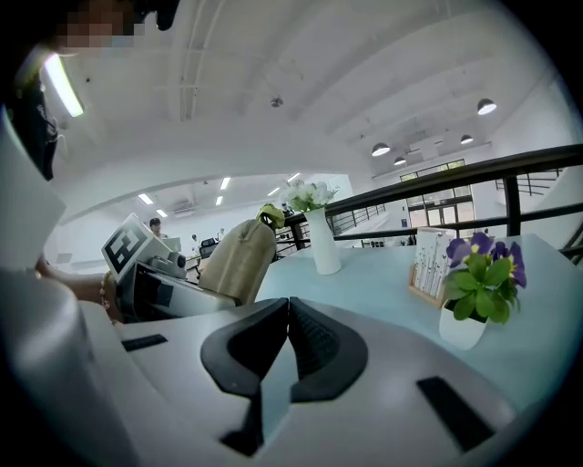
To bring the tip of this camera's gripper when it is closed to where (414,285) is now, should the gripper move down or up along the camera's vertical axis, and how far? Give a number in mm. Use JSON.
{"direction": "down", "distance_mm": 73}

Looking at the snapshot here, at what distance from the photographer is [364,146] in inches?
164.71

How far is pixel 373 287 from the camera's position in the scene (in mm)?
319

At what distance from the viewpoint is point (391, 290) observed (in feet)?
0.917

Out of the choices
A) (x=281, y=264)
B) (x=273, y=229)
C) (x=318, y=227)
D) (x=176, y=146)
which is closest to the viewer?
(x=318, y=227)

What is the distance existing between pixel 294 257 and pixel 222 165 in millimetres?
2662

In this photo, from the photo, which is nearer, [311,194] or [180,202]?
[311,194]

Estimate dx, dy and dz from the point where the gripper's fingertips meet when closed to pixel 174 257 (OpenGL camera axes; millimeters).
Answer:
(-156, 16, -49)

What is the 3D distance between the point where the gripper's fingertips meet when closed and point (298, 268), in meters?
0.539

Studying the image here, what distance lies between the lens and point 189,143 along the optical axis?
200.1 cm

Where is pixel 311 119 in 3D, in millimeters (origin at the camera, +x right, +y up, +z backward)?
(540, 3065, -3171)

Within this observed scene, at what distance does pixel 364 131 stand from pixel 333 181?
221.4 centimetres

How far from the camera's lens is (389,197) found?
56.9cm

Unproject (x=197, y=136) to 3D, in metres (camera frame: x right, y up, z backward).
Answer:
(-1.836, 1.846, -2.054)

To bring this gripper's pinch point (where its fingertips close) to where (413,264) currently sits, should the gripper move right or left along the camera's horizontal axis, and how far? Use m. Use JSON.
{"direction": "right", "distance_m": 0.286}

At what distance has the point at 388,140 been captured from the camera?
385.5 cm

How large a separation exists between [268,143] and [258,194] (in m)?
2.610

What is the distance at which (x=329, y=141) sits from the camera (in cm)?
397.7

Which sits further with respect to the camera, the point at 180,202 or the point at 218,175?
the point at 180,202

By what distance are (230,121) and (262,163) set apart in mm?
1194

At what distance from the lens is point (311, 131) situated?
139.37 inches

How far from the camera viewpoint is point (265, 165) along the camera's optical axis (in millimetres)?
3063

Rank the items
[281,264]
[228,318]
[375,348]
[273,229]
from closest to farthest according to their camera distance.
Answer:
[375,348] < [228,318] < [281,264] < [273,229]

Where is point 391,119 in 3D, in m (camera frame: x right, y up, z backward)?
(3.049, 3.398, -2.955)

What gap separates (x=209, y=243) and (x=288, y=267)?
2984 mm

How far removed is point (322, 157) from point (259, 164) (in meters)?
2.173

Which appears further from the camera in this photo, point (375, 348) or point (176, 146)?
point (176, 146)
